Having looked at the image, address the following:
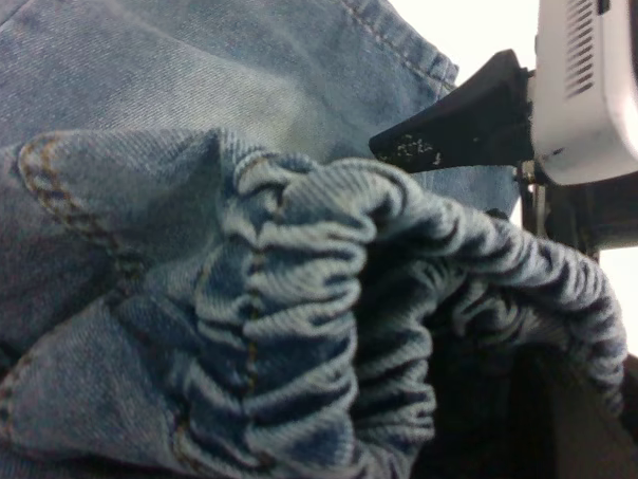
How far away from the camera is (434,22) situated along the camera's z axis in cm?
38.9

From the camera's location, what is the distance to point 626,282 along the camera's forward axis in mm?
427

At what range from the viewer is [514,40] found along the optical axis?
0.42m

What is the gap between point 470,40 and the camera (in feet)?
1.31

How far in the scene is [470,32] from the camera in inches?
15.84

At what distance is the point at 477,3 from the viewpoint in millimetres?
410

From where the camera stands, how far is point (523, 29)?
42.7cm

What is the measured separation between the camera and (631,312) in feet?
1.39
